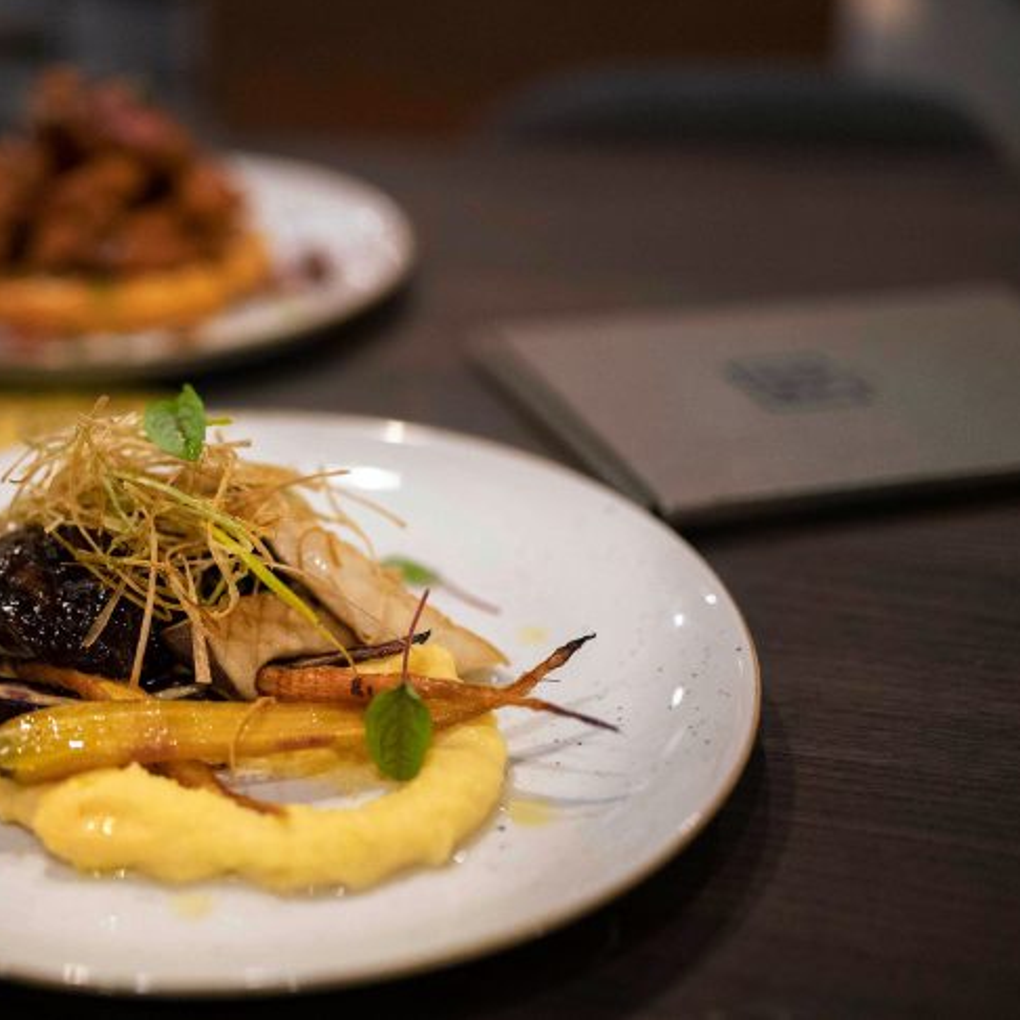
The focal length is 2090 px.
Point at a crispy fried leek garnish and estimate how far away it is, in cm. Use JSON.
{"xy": [154, 521], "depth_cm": 54.1}
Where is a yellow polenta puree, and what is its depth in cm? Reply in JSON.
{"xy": [250, 836], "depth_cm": 46.1}
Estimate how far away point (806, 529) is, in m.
0.634
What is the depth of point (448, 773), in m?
0.479
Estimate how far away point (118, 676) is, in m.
0.526
